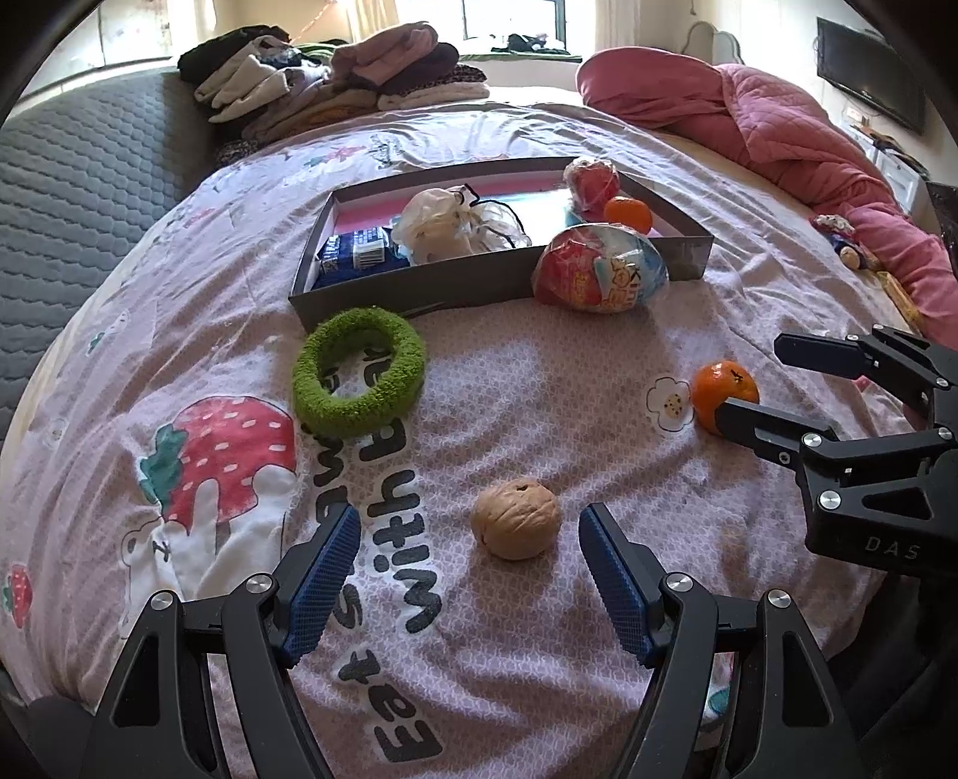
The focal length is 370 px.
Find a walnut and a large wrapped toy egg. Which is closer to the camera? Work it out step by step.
Walnut: pixel (515, 520), depth ≈ 12.0 cm
Large wrapped toy egg: pixel (599, 268), depth ≈ 17.0 cm
Compare the depths: 12.0 < 17.0
Answer: walnut
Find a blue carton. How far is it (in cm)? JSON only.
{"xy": [353, 251], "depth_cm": 22.6}
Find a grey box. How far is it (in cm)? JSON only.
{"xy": [420, 282], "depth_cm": 20.4}
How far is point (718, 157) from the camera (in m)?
0.526
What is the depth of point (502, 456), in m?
0.159
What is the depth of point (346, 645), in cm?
11.2
